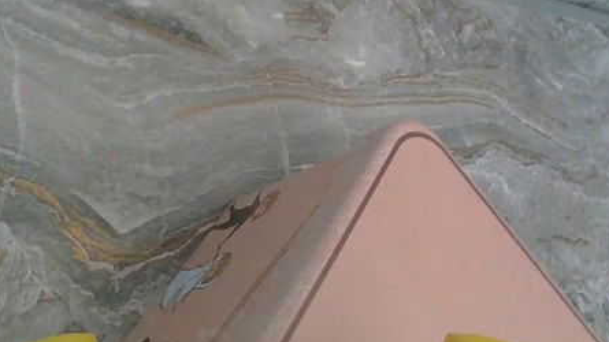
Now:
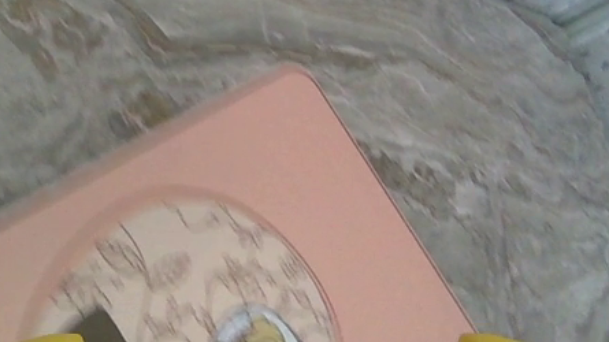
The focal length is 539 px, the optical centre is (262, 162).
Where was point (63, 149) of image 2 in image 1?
out of view
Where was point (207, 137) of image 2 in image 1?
out of view
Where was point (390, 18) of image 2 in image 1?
[461, 84]
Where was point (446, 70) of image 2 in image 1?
[533, 147]
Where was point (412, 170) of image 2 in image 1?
hidden
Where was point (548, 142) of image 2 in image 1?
out of view
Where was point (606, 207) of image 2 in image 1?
out of view
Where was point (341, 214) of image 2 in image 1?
out of view
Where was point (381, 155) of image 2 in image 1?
hidden
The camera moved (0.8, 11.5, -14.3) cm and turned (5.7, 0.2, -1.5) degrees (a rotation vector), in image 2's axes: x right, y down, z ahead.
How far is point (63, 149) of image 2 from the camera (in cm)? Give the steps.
Same point in image 1: out of view, so can't triangulate
Depth by eye ≈ 25.9 cm
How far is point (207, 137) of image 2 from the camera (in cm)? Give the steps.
Same point in image 1: out of view, so can't triangulate
Depth by eye ≈ 20.3 cm
